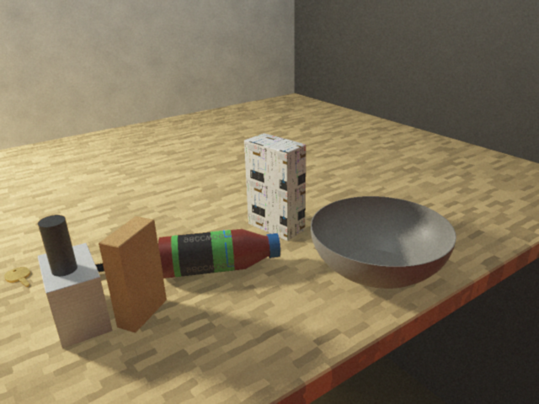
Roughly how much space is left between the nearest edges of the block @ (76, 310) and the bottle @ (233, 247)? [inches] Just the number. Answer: 2.7
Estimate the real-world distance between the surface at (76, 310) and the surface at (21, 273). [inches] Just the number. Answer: 6.7
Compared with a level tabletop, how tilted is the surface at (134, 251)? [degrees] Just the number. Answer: 90
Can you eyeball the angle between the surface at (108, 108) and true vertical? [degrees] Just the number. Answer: 0
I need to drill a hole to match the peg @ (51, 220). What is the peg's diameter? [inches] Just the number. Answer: 1.0
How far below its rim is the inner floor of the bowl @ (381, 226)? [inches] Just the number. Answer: 2.2
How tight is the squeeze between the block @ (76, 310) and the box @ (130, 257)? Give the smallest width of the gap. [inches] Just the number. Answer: 0.2
